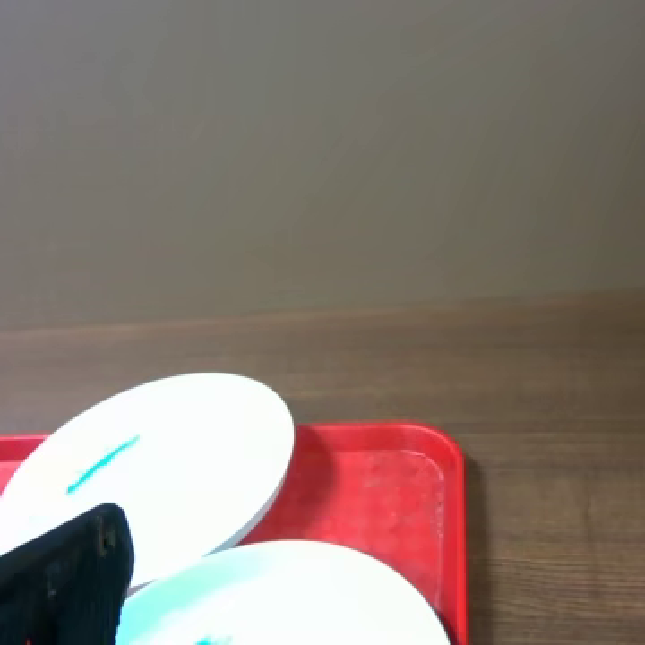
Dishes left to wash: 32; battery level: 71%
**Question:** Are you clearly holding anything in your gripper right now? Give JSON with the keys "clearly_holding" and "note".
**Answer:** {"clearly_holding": false, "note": "a black finger is in front of a white dish, but no grasp can be seen"}

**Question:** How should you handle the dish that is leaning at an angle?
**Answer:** Grip it gently by the rim and lift it slowly so it doesn't slide or knock against the other one.

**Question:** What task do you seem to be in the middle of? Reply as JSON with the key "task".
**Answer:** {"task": "handling marked white dishes at a red tray, perhaps to clean or sort them"}

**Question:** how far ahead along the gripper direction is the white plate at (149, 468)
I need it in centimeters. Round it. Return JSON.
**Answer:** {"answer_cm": 25}

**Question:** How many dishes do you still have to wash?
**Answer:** 32 dishes

